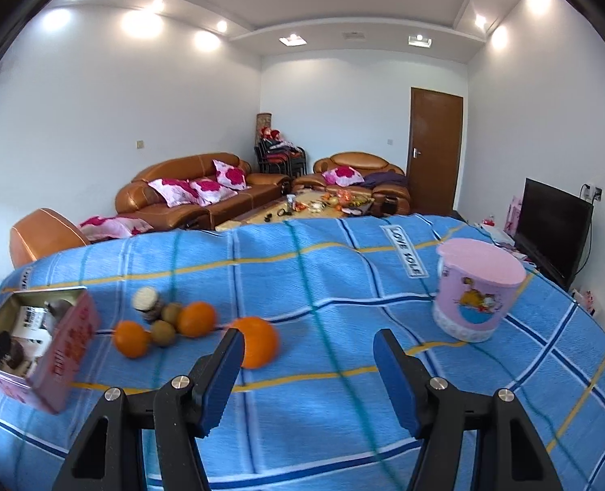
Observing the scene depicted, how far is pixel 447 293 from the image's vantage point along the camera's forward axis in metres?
0.22

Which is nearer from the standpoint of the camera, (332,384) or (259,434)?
(259,434)

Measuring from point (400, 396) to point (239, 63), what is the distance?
453.2 centimetres

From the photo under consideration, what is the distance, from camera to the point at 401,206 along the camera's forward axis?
9.546 ft

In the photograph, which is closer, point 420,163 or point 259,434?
point 259,434

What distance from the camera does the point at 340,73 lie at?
135.46 inches

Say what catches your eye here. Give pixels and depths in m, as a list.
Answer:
- blue checked cloth (345, 414): 0.143 m
- wooden door (436, 151): 3.433 m

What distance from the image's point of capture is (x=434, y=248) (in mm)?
340

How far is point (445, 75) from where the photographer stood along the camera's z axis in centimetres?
287.9

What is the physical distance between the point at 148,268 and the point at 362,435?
0.30 meters

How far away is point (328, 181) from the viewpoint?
3.28 meters

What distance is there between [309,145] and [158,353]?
4261 millimetres

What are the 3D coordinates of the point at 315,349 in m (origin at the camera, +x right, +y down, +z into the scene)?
(0.011, 0.093, 0.210)

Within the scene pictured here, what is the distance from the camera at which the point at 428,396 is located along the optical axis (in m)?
0.06

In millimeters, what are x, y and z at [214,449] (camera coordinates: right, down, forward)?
(-60, 132, 114)

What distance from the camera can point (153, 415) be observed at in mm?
50

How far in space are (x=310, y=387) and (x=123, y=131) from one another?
280.5 centimetres

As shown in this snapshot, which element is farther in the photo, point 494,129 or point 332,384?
point 494,129
